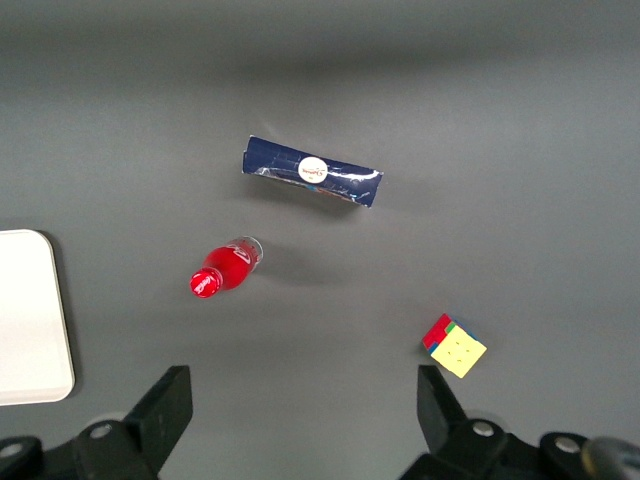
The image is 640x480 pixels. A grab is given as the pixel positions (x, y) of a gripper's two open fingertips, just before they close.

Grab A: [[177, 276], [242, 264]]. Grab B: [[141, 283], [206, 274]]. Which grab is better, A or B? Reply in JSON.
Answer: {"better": "A", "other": "finger_hits_object"}

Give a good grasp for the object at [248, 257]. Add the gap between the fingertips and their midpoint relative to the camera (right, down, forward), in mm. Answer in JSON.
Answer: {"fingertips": [[201, 255], [232, 291]], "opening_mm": 50, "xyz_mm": [-115, 36, 411]}

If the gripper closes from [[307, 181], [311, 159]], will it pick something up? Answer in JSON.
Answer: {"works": false, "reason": "too_narrow"}

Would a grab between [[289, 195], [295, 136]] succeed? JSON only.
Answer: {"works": true}

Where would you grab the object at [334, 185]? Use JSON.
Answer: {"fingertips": [[305, 194], [318, 148]]}

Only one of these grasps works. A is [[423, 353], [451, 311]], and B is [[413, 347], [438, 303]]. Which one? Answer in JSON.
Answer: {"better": "A", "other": "slips"}

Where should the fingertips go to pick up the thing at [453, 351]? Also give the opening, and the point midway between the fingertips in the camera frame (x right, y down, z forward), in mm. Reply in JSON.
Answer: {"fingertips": [[431, 359], [479, 333]], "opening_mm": 79, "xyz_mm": [190, 155, 559]}

